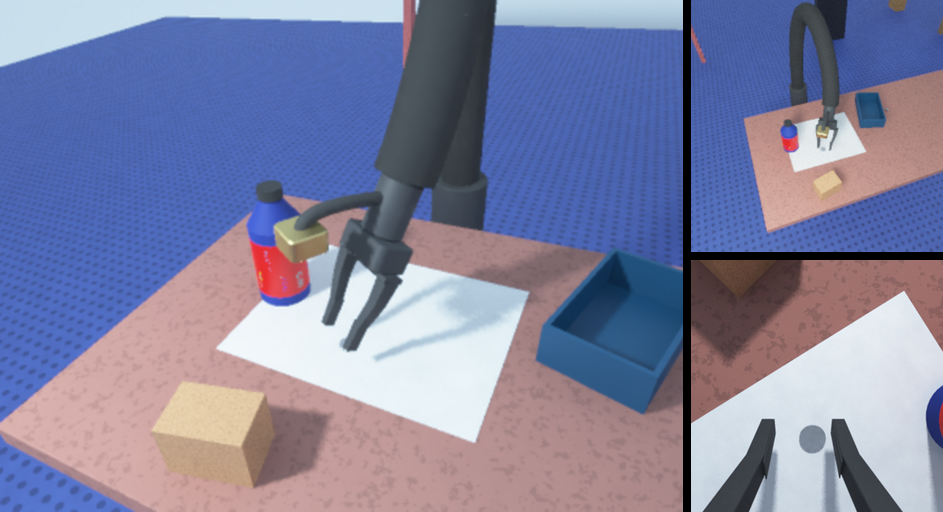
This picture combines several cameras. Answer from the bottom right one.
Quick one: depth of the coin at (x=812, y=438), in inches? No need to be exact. 6 inches
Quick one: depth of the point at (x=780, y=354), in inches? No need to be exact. 6 inches
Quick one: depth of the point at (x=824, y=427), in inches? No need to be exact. 6 inches
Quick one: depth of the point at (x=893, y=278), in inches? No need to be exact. 6 inches
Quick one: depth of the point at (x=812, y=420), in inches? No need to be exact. 6 inches
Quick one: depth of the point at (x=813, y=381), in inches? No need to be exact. 6 inches
